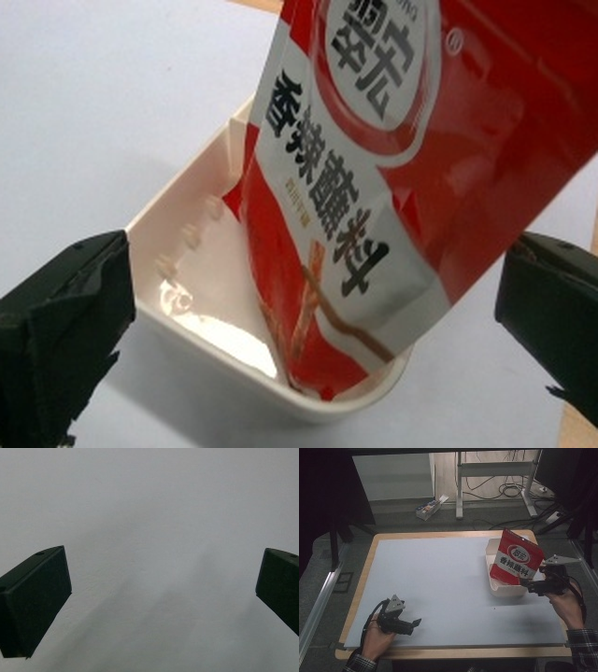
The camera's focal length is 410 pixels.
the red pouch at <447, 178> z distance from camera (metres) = 0.10
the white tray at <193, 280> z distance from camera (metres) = 0.24
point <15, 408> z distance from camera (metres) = 0.06
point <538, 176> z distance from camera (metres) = 0.08
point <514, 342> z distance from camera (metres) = 0.23
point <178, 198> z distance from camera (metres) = 0.23
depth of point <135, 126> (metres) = 0.33
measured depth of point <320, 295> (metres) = 0.16
